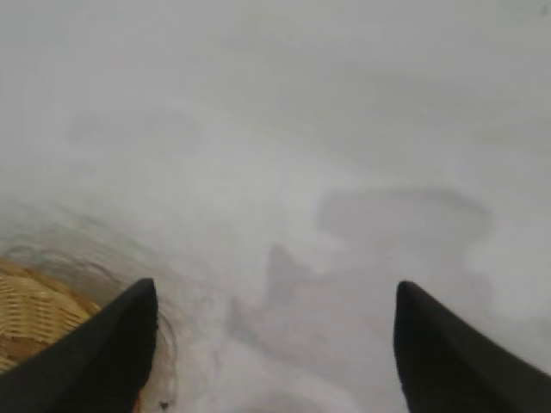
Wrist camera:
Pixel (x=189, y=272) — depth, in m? roughly 0.271 m
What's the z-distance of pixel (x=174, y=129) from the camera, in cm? roughly 29.1 cm
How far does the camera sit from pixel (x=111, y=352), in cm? roughly 9.1 cm
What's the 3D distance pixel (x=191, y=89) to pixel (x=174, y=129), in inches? roughly 1.1 in
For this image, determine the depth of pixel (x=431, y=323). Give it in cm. roughly 9.7 cm
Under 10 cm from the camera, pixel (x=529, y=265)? no
